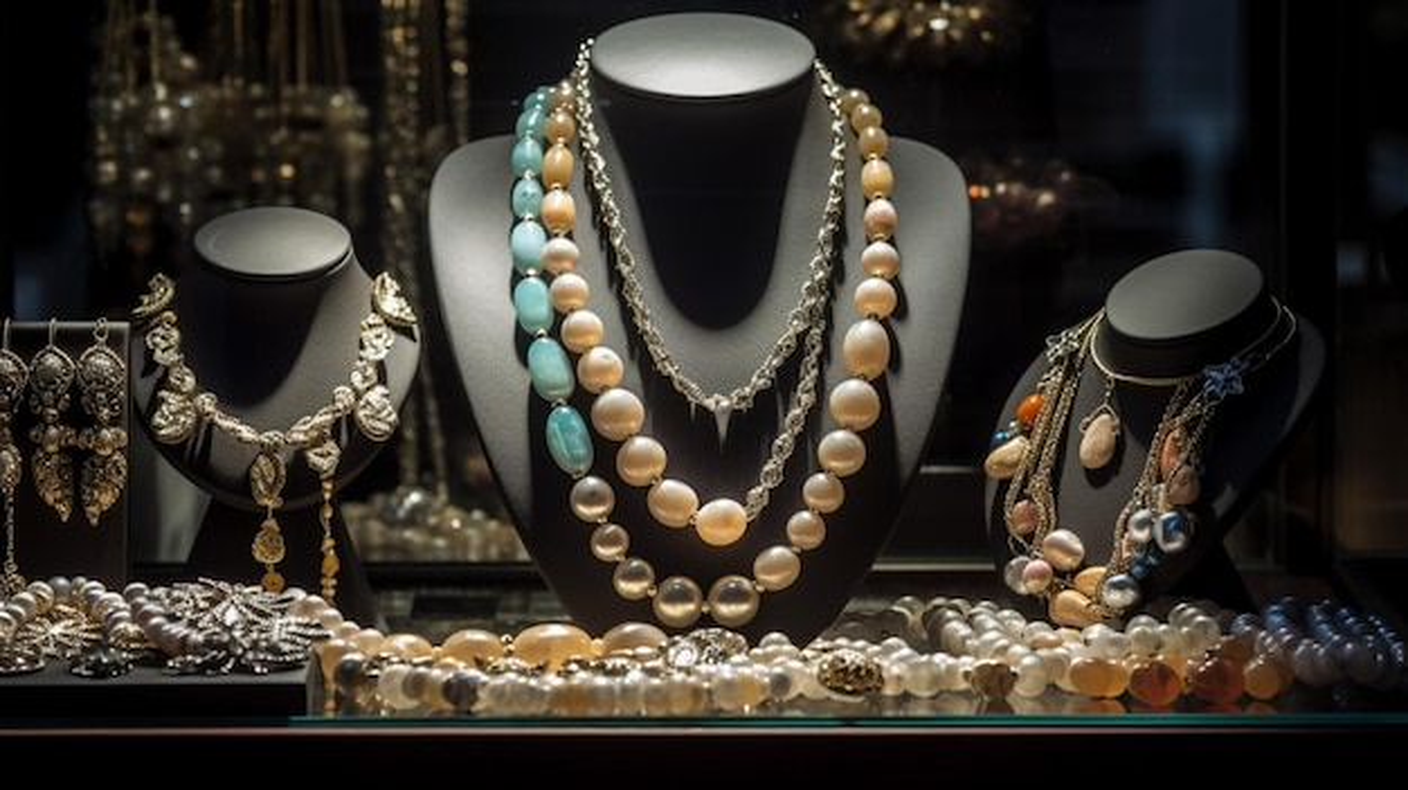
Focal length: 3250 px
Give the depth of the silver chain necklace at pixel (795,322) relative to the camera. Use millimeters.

1593 mm

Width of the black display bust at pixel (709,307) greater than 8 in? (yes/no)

yes

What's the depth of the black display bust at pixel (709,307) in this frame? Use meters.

1.605 m

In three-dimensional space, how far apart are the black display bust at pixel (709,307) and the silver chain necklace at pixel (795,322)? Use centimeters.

4.4 cm

